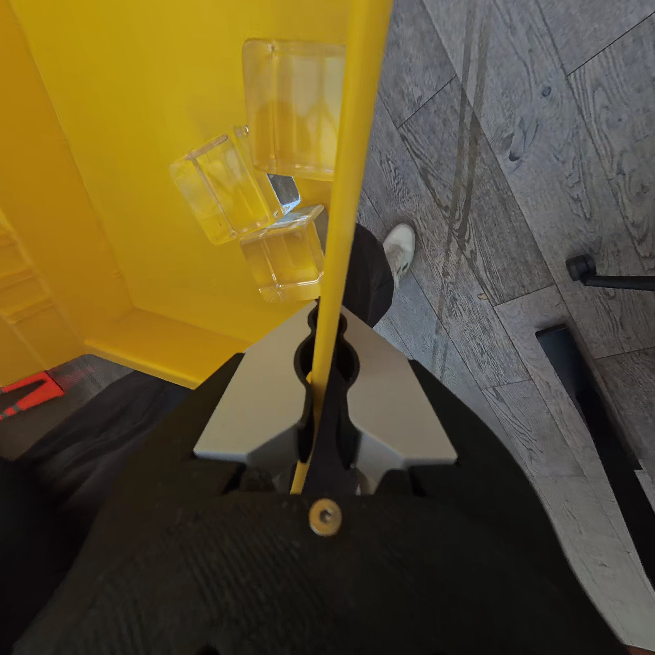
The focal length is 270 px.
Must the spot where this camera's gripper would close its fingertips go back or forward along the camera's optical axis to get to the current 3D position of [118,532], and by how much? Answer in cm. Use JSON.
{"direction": "back", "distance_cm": 10.1}

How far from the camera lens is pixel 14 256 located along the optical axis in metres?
0.17

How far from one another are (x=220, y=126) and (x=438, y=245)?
0.84 m

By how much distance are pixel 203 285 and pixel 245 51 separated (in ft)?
0.47

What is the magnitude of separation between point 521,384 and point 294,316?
110.0 cm

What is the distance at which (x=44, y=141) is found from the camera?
161 mm

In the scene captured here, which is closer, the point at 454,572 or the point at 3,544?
the point at 454,572

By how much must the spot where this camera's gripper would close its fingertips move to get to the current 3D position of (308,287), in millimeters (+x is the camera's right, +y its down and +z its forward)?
(-10, -7, -7)

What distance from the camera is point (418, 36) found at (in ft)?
2.18

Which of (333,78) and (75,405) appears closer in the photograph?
(333,78)

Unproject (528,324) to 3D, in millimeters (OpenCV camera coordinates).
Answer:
(624, -9, 853)

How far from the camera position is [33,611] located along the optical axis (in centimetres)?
15.7

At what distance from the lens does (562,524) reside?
45.39 inches

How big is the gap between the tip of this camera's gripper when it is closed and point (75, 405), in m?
4.13

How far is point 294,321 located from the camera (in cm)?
11.3

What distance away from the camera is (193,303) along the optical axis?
0.724 feet

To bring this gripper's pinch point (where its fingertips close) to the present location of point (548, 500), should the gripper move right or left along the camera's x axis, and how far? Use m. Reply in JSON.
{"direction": "right", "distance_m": 0.907}

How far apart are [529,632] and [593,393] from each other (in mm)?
1100

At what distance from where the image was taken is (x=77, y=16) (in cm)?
13.2

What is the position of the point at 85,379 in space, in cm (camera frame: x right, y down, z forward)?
(-256.4, 55.2, 291.6)

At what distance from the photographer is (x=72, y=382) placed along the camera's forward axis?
303.3 cm

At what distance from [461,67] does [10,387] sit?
4309 millimetres

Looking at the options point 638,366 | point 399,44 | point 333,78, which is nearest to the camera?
point 333,78

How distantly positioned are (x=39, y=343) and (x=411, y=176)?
0.89 m

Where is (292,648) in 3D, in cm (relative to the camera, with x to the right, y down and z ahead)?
(-0.5, 4.3, 3.7)

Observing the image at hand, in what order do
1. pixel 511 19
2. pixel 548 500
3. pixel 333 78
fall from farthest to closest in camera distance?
pixel 548 500 → pixel 511 19 → pixel 333 78
